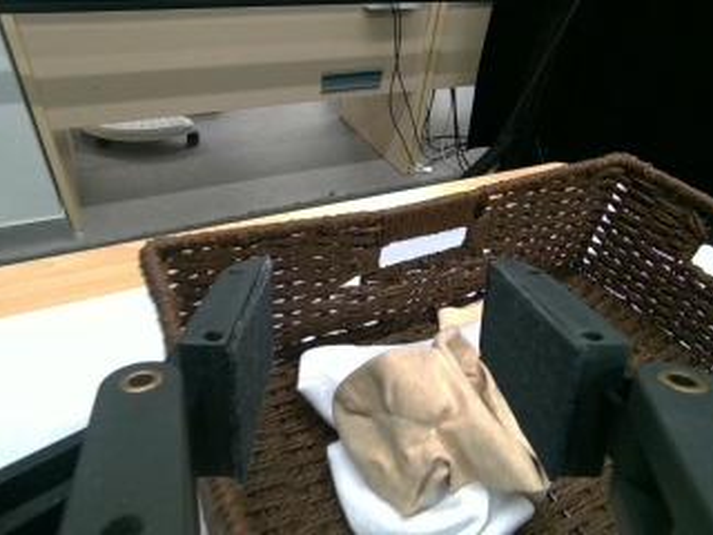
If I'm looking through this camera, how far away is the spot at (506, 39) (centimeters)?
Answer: 145.2
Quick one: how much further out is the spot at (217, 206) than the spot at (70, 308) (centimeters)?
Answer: 121.5
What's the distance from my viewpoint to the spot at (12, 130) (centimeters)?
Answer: 116.6
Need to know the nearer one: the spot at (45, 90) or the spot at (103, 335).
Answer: spot at (103, 335)
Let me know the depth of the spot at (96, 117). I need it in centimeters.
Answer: 126.4
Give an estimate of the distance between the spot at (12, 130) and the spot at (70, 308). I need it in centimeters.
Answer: 108.9
